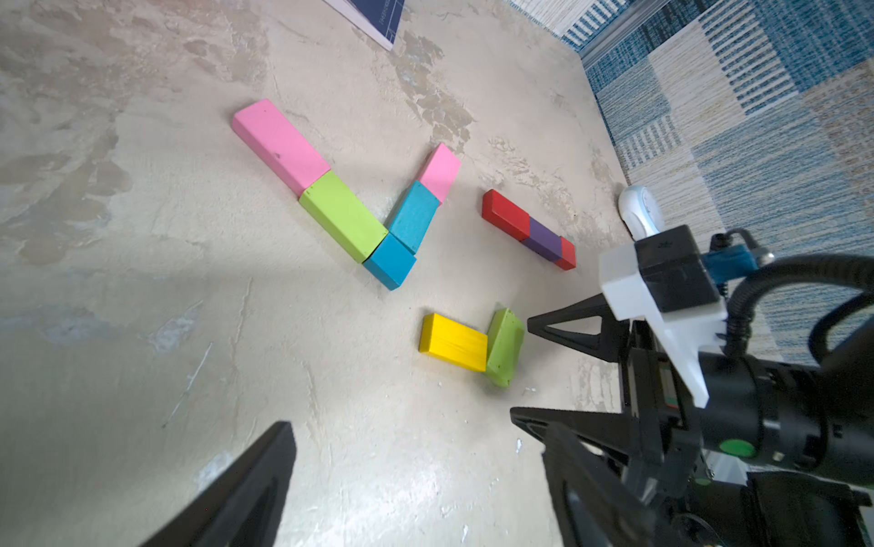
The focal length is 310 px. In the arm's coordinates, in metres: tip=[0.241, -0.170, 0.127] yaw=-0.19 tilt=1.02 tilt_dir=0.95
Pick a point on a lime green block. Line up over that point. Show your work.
Lime green block: at (329, 200)
Where the gripper would land: (317, 426)
Gap right in the image ≈ -0.015 m (measured parallel to the ground, though from here the point appears right of the landing spot)
Gap up in the image ≈ 0.133 m
Image right, in the arm's axes = (cos(yaw), sin(yaw)) = (cos(-0.19), sin(-0.19)) = (0.982, -0.189)
Image up, in the arm's axes = (-sin(yaw), cos(yaw)) = (0.189, 0.982)
Move = gap right × image right + gap up × image up = -0.015 × (0.982, -0.189) + 0.133 × (0.189, 0.982) = (0.010, 0.133) m
New position = tip + move = (0.241, -0.170) + (0.010, 0.133) = (0.251, -0.037) m
Length of the move = √(0.010² + 0.133²) = 0.133 m
Lined up before the move (within 0.02 m)? 0.133 ≥ 0.02, so no
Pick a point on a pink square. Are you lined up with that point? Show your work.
Pink square: at (259, 124)
Where the gripper would land: (317, 426)
Gap right in the image ≈ -0.066 m
Gap up in the image ≈ 0.169 m
Image right, in the arm's axes = (cos(yaw), sin(yaw)) = (cos(-0.19), sin(-0.19)) = (0.982, -0.189)
Image up, in the arm's axes = (-sin(yaw), cos(yaw)) = (0.189, 0.982)
Move = gap right × image right + gap up × image up = -0.066 × (0.982, -0.189) + 0.169 × (0.189, 0.982) = (-0.033, 0.178) m
New position = tip + move = (0.241, -0.170) + (-0.033, 0.178) = (0.208, 0.008) m
Length of the move = √((-0.033)² + 0.178²) = 0.181 m
Lined up (within 0.02 m)? 0.181 ≥ 0.02, so no
